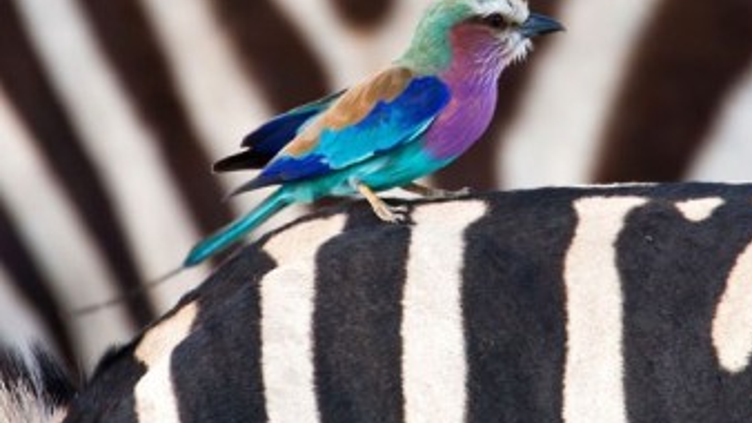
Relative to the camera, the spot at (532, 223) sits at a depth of 5.8 ft.
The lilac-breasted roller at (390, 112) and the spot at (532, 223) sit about 0.5 ft from each other.
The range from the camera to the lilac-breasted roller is 6.1 ft.
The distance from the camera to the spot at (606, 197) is 5.9 ft.
